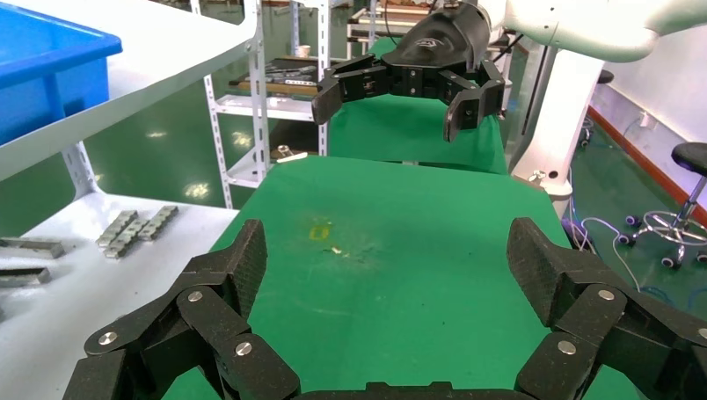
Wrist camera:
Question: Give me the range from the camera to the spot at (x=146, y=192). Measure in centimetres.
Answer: about 203.5cm

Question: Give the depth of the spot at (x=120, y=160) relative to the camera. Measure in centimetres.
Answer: about 229.3cm

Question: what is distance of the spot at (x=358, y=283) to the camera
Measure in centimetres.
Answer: about 53.0cm

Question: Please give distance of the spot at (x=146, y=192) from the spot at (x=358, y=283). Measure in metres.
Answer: about 1.873m

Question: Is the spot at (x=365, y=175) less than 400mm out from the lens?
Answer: no

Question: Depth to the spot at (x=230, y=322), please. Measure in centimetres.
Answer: about 9.6cm

